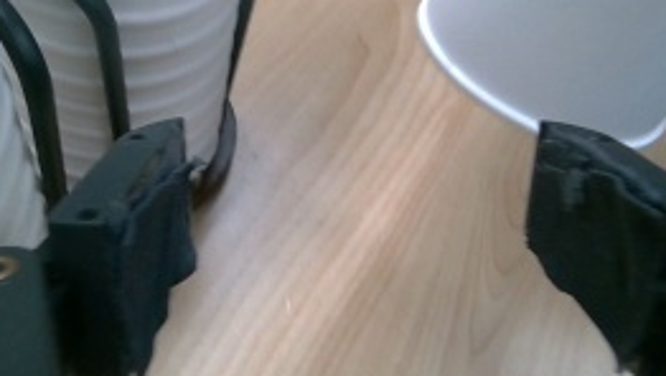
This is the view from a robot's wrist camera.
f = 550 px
Prompt: Could you estimate how far pixel (87,67) is from the camera? Reply in plain English.
Response: In camera coordinates, pixel (87,67) has a depth of 16.1 cm.

Prompt: Ranking pixel (189,351) and pixel (169,181) by distance from the camera, which comes out farther? Reply in plain English.
Response: For pixel (189,351) versus pixel (169,181), the deeper object is pixel (189,351).

Prompt: Not the pixel distance, the real one: how far is pixel (189,351) from pixel (87,67)? Reply in plain English.
Response: Measured in 3D, the distance from pixel (189,351) to pixel (87,67) is 11.4 cm.

